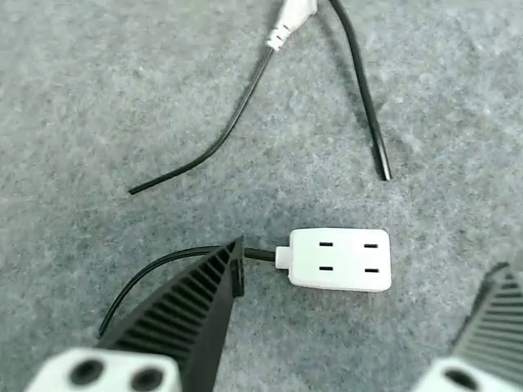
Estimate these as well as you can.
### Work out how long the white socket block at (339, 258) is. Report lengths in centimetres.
5.7

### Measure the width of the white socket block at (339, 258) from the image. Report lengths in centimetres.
3.0

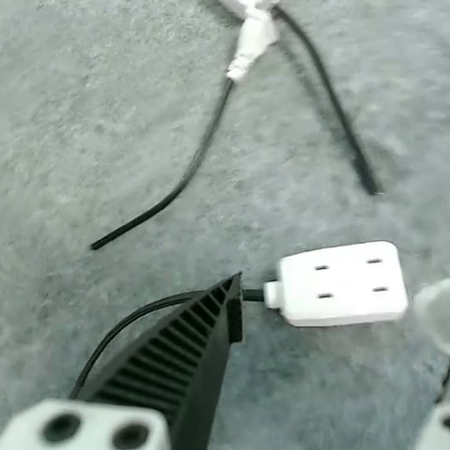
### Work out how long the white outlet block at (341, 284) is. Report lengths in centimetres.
5.8

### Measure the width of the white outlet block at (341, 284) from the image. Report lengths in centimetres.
3.2

